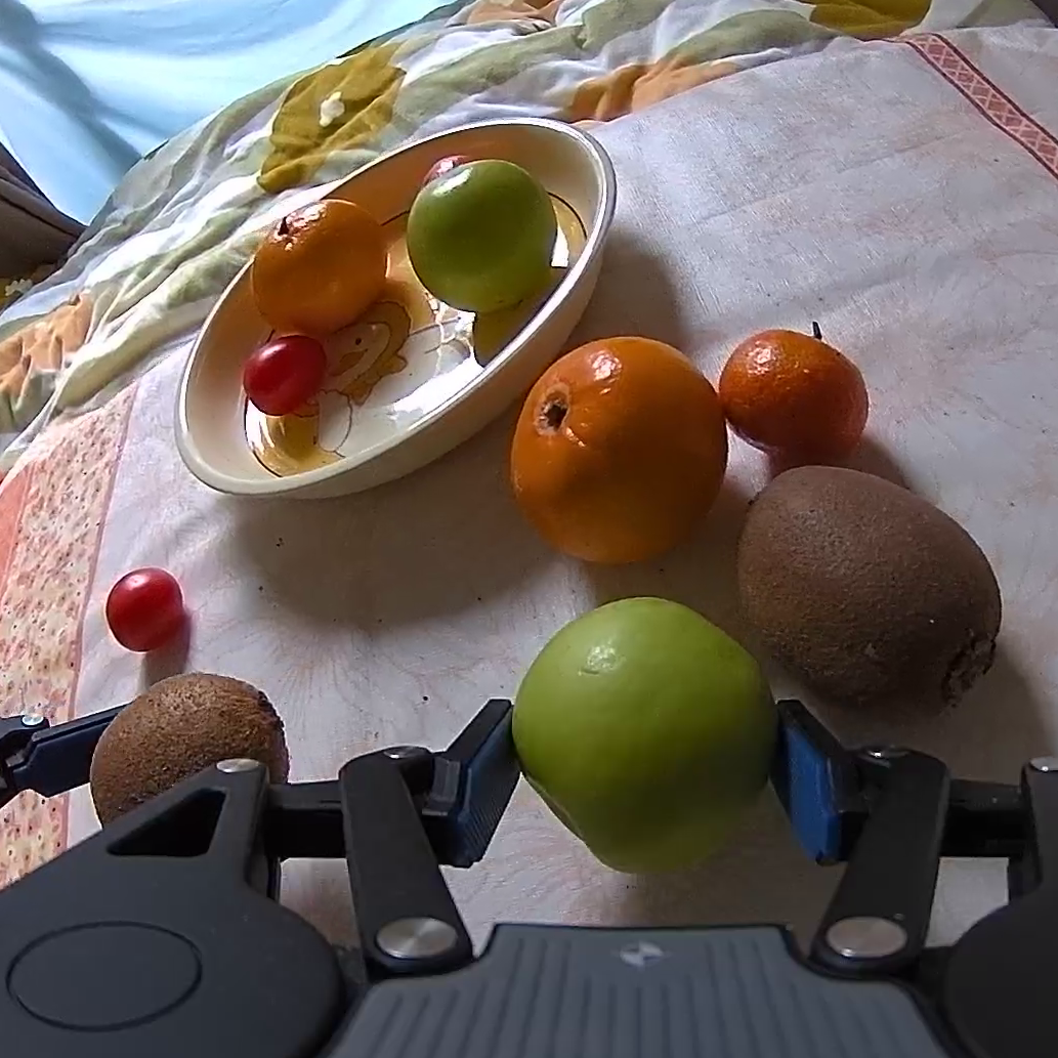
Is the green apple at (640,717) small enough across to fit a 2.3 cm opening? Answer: no
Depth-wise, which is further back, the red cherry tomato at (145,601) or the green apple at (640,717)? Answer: the red cherry tomato
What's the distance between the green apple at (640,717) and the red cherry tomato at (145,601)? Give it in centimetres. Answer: around 23.0 cm
